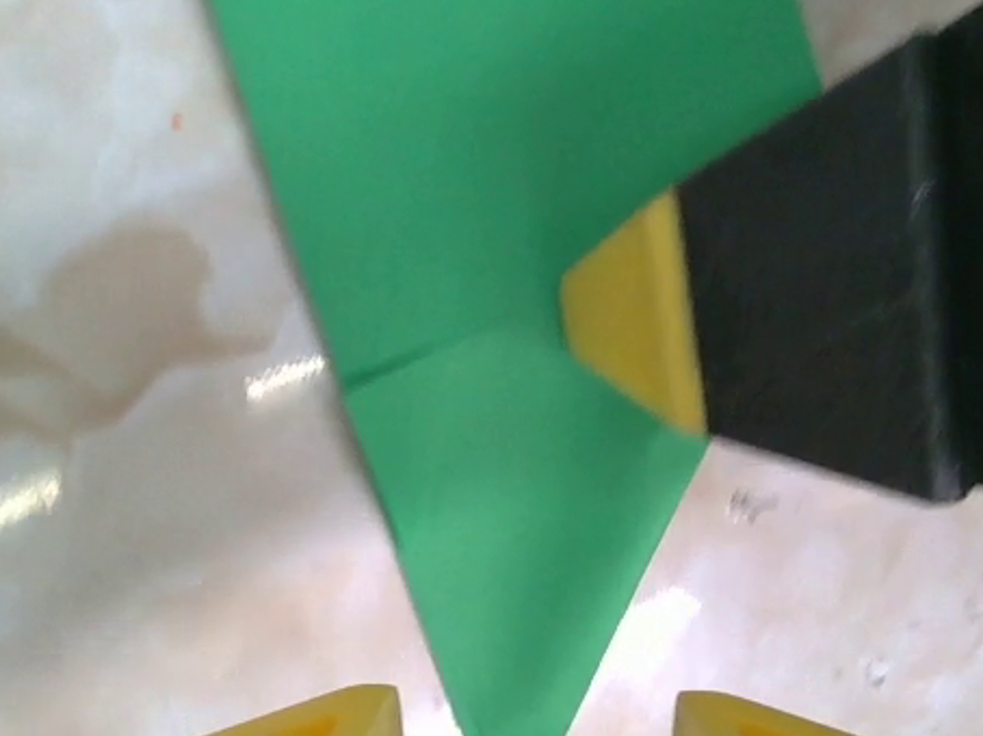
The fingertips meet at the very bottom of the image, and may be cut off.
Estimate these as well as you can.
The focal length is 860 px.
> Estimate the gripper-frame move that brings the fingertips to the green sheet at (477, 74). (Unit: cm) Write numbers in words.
Left by one centimetre, up by six centimetres, forward by ten centimetres.
